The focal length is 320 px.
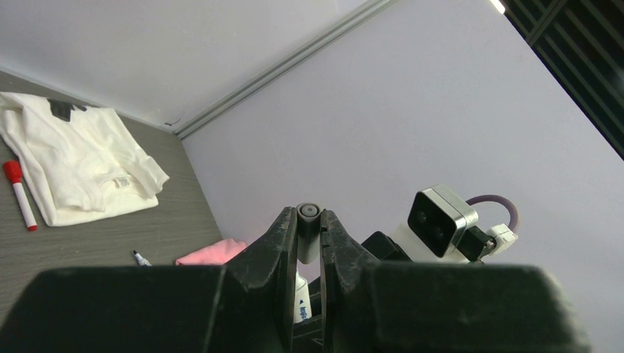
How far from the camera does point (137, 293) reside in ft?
0.107

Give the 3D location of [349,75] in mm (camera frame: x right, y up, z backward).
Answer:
(102, 282, -867)

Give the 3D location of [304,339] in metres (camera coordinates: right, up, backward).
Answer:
(-0.005, -0.097, -0.191)

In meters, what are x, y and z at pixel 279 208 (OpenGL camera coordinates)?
(-0.087, -0.082, -0.875)

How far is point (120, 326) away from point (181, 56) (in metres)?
0.793

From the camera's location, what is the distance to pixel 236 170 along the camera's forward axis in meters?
0.918

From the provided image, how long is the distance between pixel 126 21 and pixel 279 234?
650 mm

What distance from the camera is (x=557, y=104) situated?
2.407ft

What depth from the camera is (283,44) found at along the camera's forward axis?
84.5cm

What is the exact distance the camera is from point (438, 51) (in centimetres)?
81.3

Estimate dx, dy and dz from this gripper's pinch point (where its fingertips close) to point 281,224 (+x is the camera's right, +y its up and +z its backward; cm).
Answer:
(-0.9, 0.0, 2.7)

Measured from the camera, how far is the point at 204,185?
0.930 meters

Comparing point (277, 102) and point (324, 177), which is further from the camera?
point (277, 102)

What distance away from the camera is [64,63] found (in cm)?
59.0

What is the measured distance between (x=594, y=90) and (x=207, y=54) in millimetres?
2582

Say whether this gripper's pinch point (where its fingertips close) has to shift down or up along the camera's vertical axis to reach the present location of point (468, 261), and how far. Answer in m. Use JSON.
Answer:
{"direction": "down", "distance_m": 0.043}

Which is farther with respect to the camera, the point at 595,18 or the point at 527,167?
the point at 595,18

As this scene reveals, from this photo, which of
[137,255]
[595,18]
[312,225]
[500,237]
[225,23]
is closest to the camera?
[312,225]

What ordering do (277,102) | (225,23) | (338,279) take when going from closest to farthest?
(338,279) → (225,23) → (277,102)

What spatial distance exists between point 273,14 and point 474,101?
1.732ft

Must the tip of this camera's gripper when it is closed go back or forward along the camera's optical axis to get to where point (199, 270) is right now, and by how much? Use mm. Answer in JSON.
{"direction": "back", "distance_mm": 114}

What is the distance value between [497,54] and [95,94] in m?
0.942

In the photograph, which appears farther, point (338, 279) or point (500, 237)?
point (500, 237)

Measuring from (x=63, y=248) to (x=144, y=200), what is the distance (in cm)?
19.6

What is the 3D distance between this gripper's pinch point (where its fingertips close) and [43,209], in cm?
48.7

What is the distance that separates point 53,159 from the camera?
48.2 cm

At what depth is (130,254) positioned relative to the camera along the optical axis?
556 millimetres
